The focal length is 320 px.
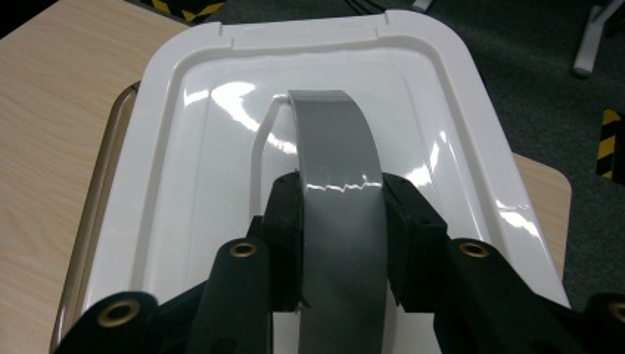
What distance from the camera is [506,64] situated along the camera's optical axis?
137.4 cm

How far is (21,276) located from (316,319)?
0.380 metres

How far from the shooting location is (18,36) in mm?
477

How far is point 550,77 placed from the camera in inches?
53.13

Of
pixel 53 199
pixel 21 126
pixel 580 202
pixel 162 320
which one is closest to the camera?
pixel 162 320

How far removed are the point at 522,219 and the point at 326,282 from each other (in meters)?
0.097

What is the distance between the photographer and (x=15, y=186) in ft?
1.195

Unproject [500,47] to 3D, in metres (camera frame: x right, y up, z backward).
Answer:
(0.849, 0.583, -1.423)

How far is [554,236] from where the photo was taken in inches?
14.04

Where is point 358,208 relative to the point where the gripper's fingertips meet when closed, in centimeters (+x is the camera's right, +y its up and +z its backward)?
(0.4, 0.0, 2.3)

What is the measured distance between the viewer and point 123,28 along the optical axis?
1.615ft

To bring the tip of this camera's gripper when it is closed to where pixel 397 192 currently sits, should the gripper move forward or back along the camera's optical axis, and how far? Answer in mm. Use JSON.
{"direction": "back", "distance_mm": 21}

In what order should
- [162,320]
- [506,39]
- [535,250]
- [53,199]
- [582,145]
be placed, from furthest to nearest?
[506,39] → [582,145] → [53,199] → [535,250] → [162,320]

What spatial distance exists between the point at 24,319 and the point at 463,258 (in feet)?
1.323

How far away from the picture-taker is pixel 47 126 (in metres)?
0.404

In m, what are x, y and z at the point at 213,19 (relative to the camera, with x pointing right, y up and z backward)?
(-0.450, 0.726, -1.461)

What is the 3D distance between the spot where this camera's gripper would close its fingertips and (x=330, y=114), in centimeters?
3.3

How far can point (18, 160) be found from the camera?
0.380m

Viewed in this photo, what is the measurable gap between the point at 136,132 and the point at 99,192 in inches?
3.28

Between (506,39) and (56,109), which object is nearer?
(56,109)

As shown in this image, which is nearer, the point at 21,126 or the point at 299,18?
the point at 21,126

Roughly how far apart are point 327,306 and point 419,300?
2.4cm

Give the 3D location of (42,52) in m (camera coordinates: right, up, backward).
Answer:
(-0.393, 0.183, -0.464)

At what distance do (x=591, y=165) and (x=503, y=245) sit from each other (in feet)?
4.544

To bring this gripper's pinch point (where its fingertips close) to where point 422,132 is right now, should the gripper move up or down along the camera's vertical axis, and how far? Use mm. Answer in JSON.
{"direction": "up", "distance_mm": 34}

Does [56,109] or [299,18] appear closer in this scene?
[56,109]

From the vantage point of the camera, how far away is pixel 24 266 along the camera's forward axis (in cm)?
32.4
